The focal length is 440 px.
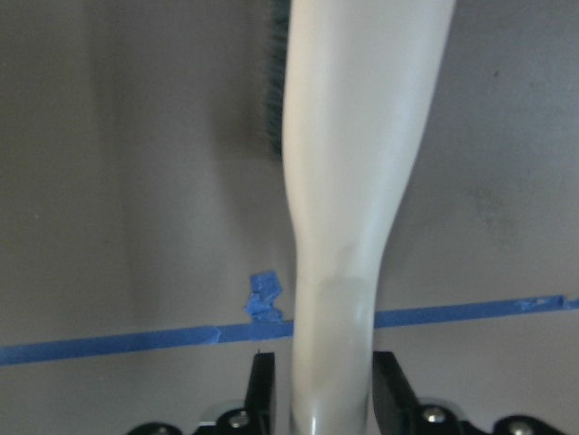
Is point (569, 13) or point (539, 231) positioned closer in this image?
point (569, 13)

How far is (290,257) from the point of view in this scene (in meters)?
0.18

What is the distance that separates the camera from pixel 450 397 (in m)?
0.24

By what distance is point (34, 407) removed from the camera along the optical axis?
19.7cm

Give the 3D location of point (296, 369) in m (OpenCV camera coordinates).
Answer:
(0.002, 0.045, 0.128)

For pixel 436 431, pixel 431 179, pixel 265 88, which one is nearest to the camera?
pixel 436 431

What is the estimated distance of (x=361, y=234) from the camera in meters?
0.12

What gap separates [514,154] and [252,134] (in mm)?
109

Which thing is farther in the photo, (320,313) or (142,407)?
(142,407)

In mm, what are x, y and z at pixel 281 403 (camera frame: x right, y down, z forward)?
(-4, 94, 223)

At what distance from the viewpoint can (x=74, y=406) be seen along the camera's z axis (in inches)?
7.90

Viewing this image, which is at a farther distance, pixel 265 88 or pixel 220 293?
pixel 220 293

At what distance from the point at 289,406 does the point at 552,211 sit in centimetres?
15.7

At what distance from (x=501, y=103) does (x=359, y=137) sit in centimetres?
9.6

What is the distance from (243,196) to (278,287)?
0.05 m

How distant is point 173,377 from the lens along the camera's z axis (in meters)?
0.20

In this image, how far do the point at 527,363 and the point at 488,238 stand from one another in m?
0.09

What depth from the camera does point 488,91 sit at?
0.17 m

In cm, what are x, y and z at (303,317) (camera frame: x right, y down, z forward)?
(0.4, 2.8, 12.3)

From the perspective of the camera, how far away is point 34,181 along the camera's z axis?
6.07 inches

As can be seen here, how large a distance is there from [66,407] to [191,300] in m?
0.08

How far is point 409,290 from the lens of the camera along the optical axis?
0.20 meters

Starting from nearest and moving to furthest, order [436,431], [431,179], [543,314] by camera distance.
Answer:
[436,431], [431,179], [543,314]
